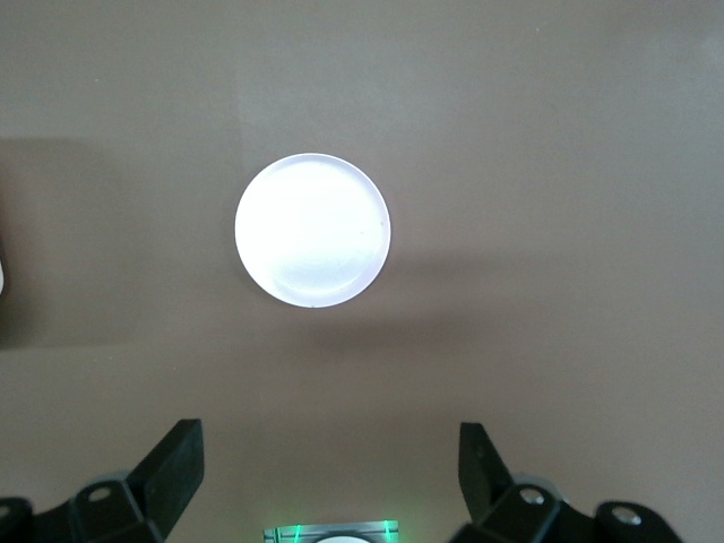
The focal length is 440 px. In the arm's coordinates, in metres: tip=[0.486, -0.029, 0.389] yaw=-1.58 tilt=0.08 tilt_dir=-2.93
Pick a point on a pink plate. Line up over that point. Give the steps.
Pink plate: at (313, 229)
Going straight down, the gripper lands at: (347, 261)
Gap right in the picture ~ -0.039 m
Gap up in the picture ~ 0.041 m
Picture right, in the arm's axes = (cos(yaw), sin(yaw)) = (cos(-1.58), sin(-1.58)) = (-0.009, -1.000)
Picture up, in the arm's axes = (-sin(yaw), cos(yaw)) = (1.000, -0.009)
Move = gap right * picture right + gap up * picture up = -0.039 * (-0.009, -1.000) + 0.041 * (1.000, -0.009) = (0.041, 0.039) m
Target = tip + move = (0.486, -0.029) + (0.041, 0.039) = (0.527, 0.010) m
Length of the move = sqrt(0.041**2 + 0.039**2) = 0.057 m
Already lined up (within 0.02 m)? 0.057 >= 0.02, so no
